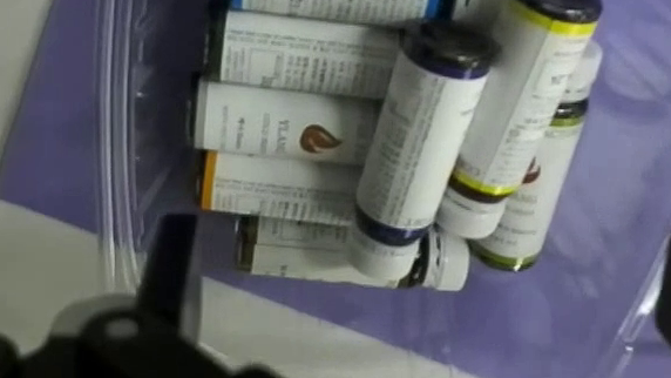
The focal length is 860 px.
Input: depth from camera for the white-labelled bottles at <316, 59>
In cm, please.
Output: Somewhere near 24.2 centimetres.
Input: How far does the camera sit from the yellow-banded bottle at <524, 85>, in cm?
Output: About 22.8 centimetres.
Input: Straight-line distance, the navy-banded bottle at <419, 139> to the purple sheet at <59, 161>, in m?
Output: Approximately 0.135 metres.
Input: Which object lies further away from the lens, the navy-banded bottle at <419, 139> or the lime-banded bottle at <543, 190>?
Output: The lime-banded bottle lies farther out.
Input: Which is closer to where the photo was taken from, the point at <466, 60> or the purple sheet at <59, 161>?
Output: The point at <466, 60>, I think.
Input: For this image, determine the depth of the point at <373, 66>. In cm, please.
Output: Depth: 24.4 centimetres.
